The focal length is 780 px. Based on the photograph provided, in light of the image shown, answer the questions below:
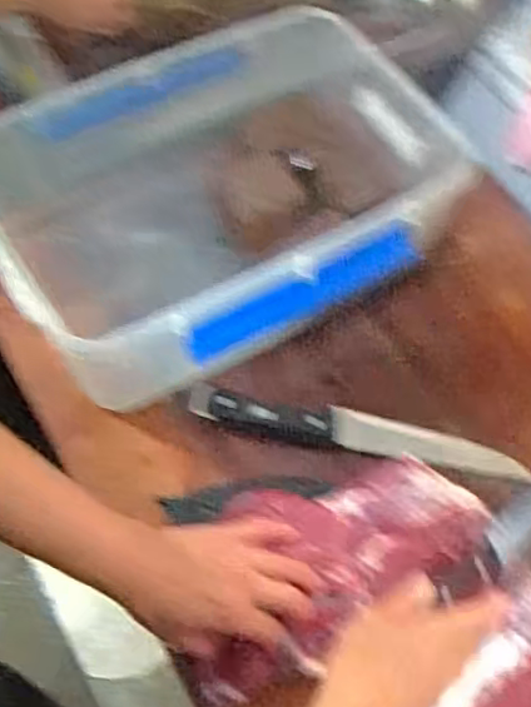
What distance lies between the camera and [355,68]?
0.82 m

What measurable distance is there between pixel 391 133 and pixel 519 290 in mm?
209

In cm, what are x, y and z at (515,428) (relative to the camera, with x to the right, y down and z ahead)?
(23.9, 7.2, 73.9)

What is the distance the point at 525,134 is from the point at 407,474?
23.50 inches

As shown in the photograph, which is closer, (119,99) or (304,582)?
(304,582)

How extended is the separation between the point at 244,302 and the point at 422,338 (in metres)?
0.21

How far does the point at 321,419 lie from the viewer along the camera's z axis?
707 mm

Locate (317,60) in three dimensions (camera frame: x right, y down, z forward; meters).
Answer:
(0.054, -0.301, 0.823)

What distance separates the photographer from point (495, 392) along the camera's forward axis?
2.480ft

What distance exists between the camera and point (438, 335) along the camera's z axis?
2.542 feet

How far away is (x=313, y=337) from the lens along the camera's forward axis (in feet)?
2.54

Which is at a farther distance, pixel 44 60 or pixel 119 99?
pixel 44 60

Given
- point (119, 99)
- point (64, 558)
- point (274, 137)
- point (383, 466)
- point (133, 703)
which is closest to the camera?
point (64, 558)

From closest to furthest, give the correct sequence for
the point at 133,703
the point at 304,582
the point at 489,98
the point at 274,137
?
the point at 304,582
the point at 274,137
the point at 489,98
the point at 133,703

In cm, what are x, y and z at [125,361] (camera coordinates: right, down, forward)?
(-11.3, 0.6, 63.8)

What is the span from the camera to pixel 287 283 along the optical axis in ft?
2.19

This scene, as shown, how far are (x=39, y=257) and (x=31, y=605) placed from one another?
2.491 feet

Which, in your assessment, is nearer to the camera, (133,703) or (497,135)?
(497,135)

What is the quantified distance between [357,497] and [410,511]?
0.05 metres

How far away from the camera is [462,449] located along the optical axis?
704 mm

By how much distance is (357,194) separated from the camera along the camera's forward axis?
2.771 ft

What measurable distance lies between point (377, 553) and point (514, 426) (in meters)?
0.21

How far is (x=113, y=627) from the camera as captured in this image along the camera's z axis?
1292 mm
